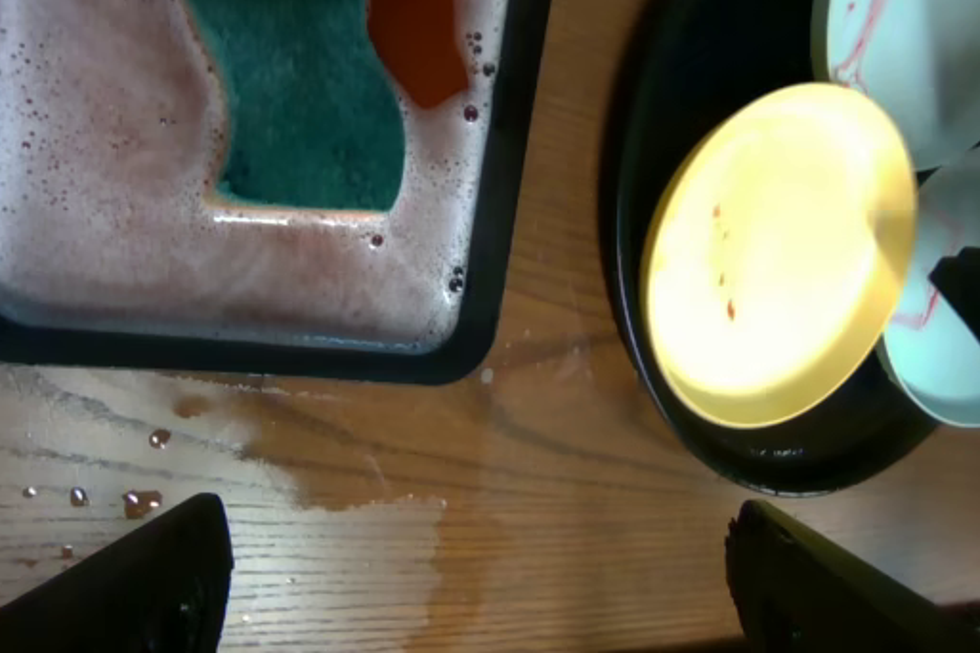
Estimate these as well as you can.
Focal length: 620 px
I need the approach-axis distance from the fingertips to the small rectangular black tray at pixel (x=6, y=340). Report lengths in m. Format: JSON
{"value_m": 0.111}
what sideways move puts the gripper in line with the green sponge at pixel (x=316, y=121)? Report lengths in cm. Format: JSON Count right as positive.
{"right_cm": -6.0}
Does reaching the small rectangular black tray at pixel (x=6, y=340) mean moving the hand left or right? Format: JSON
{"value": "left"}
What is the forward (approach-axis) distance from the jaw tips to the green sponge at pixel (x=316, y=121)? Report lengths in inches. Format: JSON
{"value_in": 6.5}
